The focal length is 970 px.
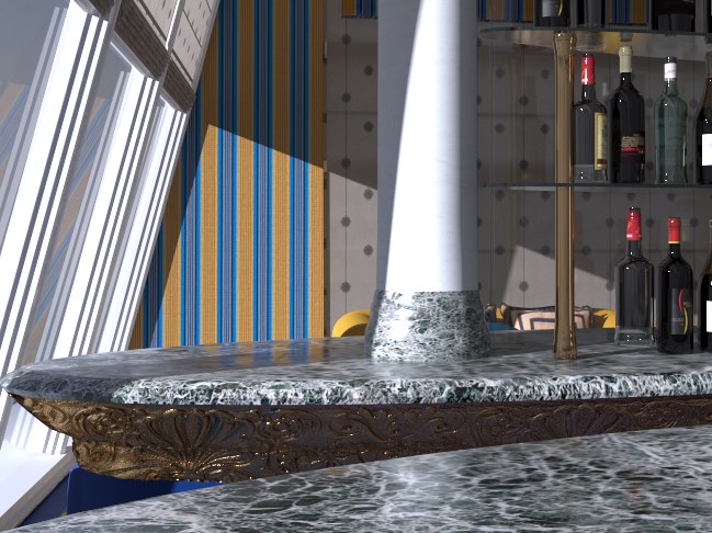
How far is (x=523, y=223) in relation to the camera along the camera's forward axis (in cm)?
176

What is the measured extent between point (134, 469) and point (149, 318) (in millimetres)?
5551

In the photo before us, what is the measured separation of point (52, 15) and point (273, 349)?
24129 millimetres

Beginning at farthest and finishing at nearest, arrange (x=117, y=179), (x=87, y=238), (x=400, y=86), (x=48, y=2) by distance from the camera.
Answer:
1. (x=48, y=2)
2. (x=87, y=238)
3. (x=117, y=179)
4. (x=400, y=86)

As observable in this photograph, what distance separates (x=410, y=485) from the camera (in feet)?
2.70

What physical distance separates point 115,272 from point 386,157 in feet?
80.1

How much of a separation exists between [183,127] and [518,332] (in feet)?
17.9

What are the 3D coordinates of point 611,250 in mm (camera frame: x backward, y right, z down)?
(-1803, 479, -30)

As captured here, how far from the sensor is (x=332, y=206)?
7.07 meters

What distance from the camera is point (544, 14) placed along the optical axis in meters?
1.68

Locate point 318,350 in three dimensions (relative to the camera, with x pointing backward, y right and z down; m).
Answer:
(-1.81, -0.07, 0.15)

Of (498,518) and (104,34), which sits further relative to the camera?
(104,34)

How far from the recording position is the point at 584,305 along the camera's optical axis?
1.79m

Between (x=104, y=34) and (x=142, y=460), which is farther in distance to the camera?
(x=104, y=34)

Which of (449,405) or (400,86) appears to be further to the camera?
(400,86)

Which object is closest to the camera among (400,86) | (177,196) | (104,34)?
(400,86)

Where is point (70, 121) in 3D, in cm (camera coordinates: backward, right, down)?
(-393, -114, -58)

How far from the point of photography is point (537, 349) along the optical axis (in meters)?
1.81

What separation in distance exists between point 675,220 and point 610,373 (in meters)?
0.39

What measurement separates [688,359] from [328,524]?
1.11 m

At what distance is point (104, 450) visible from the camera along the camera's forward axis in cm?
155

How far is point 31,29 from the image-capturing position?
77.9 feet

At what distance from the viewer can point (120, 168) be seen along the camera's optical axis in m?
5.43
